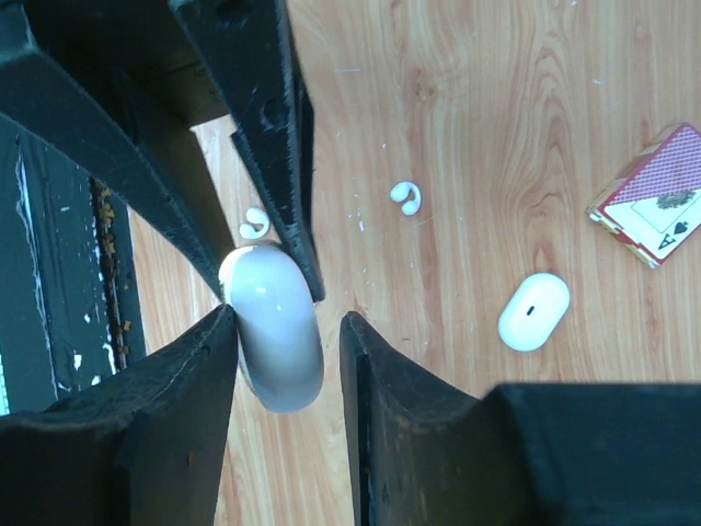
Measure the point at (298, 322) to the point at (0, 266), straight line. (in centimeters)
About 43.1 cm, straight-line.
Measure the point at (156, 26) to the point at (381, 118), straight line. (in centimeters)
About 30.8 cm, straight-line.
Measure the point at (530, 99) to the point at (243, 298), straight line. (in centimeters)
About 34.8 cm, straight-line.
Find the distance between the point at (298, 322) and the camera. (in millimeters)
Close to 133 mm.
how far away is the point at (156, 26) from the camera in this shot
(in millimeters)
Maybe 109 mm.
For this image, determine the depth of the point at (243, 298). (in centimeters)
The depth is 13.3 cm.
